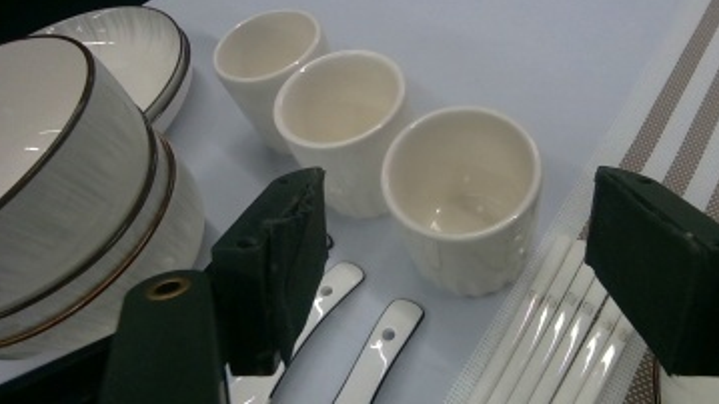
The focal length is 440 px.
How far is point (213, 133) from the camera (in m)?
0.30
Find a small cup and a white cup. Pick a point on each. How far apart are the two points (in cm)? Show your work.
Small cup: at (461, 179), depth: about 21.6 cm
White cup: at (339, 103), depth: about 23.6 cm
Gap across the image: about 7.6 cm
Depth gap = 23.6 - 21.6 = 2.0 cm
Straight-line distance = sqrt(gap across the image^2 + depth gap^2) = sqrt(7.6^2 + 2.0^2) = 7.9 cm
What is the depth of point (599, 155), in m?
0.24
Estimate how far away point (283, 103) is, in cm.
20.8
